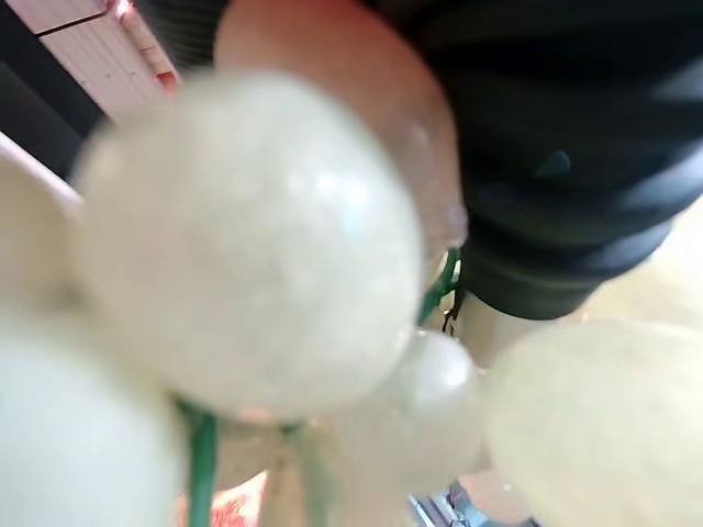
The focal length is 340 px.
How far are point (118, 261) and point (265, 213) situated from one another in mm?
38

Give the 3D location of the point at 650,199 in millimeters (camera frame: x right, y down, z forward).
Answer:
(46, -14, 54)

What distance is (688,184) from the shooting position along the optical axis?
5.7cm

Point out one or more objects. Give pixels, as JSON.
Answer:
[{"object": "grapes", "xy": [241, 253]}]

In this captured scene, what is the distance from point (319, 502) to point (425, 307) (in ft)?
0.206

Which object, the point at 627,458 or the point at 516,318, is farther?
the point at 516,318

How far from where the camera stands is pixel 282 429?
59mm

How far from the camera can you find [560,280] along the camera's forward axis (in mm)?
70

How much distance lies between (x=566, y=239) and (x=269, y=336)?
0.059m

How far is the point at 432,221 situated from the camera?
77 millimetres

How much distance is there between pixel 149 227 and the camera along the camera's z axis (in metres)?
0.076

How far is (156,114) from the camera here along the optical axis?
0.198 feet

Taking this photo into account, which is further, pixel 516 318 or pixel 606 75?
pixel 516 318

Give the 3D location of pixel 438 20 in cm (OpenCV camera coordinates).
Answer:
(1.5, -5.1, 6.5)

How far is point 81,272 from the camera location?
0.062 meters

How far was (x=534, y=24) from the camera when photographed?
38 mm

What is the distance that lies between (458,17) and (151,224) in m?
0.072

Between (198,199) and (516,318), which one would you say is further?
(516,318)
